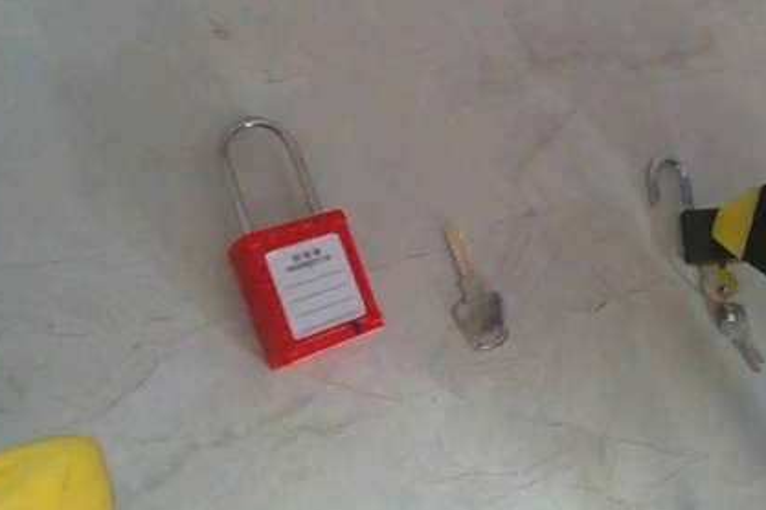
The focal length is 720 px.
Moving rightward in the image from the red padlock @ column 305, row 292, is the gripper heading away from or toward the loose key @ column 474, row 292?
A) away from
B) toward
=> B)
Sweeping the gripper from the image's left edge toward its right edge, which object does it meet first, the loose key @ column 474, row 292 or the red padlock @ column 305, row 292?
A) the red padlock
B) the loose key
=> A)
